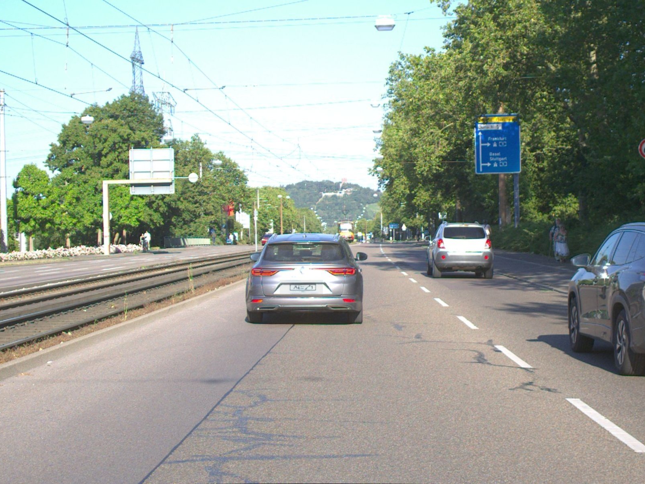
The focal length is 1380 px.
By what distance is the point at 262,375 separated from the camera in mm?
14403

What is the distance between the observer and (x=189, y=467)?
867 cm

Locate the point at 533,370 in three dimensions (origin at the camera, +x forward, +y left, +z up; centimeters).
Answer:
(1549, -236, -142)

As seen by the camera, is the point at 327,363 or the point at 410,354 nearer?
the point at 327,363

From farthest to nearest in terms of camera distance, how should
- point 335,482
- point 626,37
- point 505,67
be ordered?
point 505,67 > point 626,37 > point 335,482

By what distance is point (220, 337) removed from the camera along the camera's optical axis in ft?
64.0

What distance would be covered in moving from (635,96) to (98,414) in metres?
40.3

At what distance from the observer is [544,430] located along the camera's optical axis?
10.7 metres

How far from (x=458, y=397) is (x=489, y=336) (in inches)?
300

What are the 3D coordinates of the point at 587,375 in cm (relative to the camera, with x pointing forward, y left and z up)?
(1509, -289, -144)

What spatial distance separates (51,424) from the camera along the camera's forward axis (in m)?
10.6

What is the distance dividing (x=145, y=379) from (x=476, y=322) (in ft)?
34.1

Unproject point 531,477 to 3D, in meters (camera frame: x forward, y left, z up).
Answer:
(8.57, -1.30, -1.45)

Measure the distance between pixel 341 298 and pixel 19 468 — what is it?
11.9m

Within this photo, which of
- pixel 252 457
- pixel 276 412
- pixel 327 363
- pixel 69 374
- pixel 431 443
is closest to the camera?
pixel 252 457

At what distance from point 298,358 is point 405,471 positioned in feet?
24.9

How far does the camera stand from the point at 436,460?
9.08m

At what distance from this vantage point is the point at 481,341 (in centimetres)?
1950

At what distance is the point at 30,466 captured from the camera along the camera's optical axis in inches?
344

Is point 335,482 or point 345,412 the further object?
point 345,412

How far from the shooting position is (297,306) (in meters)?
20.4

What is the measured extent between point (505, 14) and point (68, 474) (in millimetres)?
48460
